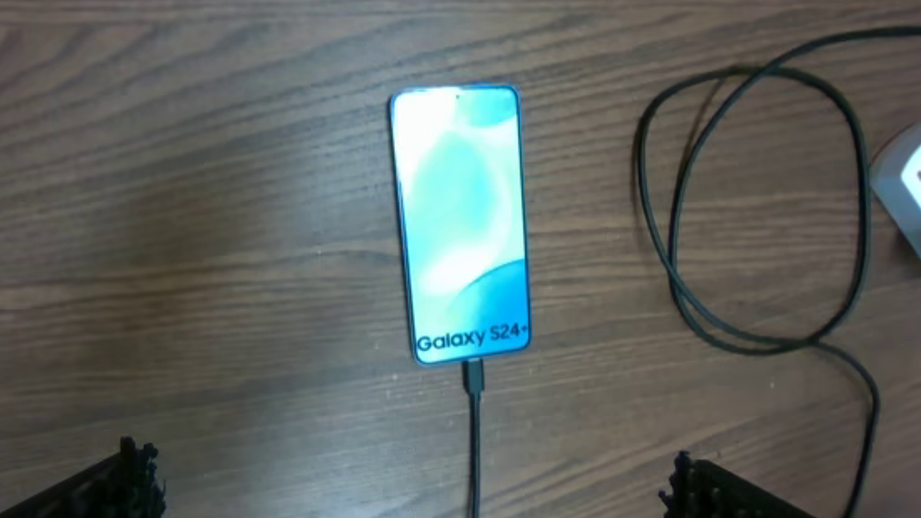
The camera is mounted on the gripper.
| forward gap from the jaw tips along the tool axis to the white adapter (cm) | 29.6 |
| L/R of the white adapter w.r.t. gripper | right |
